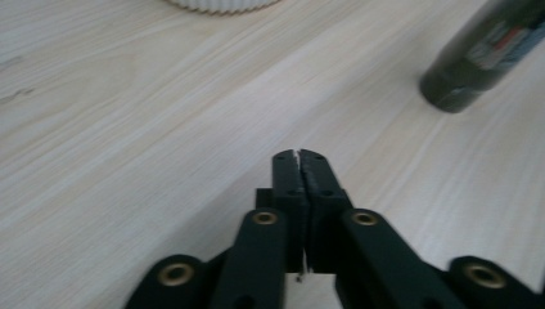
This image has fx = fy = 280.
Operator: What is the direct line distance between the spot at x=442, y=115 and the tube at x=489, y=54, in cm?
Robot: 4.7 cm
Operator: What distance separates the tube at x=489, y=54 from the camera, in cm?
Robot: 14.6 cm
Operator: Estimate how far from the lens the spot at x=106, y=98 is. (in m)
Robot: 0.159 m
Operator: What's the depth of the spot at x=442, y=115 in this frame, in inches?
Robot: 7.3 in
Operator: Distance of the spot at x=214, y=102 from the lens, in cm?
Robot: 16.7 cm
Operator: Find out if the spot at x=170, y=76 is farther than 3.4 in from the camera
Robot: yep
